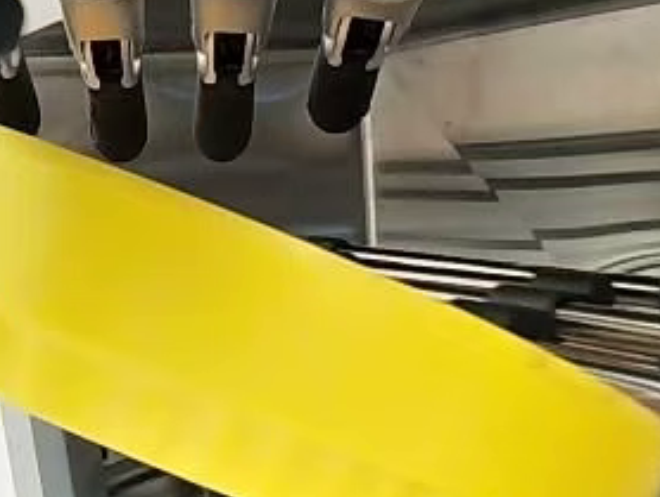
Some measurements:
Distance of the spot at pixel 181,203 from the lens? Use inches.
4.3
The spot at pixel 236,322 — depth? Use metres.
0.111
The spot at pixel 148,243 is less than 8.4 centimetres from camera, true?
No.
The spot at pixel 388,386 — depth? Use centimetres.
11.9
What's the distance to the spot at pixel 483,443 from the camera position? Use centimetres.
12.7
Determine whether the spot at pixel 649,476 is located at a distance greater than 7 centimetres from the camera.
Yes.
